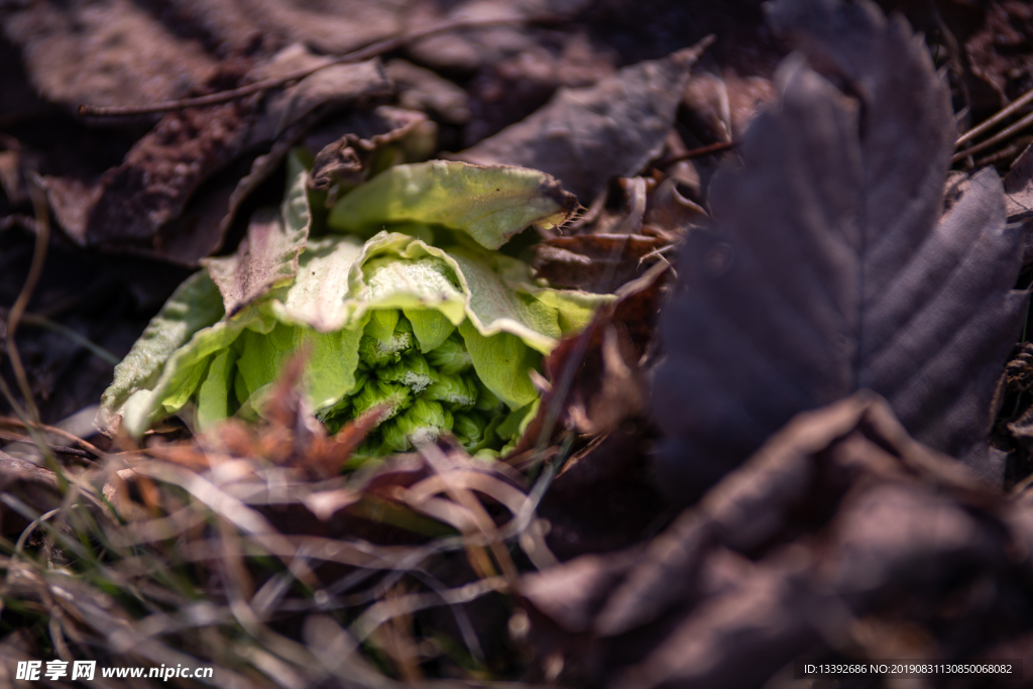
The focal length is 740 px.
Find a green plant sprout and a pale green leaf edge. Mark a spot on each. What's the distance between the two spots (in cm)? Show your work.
Green plant sprout: pixel (366, 315), depth: about 10.3 cm
Pale green leaf edge: pixel (457, 200), depth: about 10.7 cm
Gap in the image plane: about 2.1 cm
Depth gap = 10.7 - 10.3 = 0.4 cm
Total distance = sqrt(gap in the image plane^2 + depth gap^2) = sqrt(2.1^2 + 0.4^2) = 2.1 cm
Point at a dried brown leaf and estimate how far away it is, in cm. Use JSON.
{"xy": [596, 127], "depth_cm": 11.9}
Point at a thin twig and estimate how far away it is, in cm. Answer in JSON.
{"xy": [298, 74], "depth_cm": 11.7}
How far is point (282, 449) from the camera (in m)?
0.086
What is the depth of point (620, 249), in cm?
10.9
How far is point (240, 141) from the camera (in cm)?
11.5
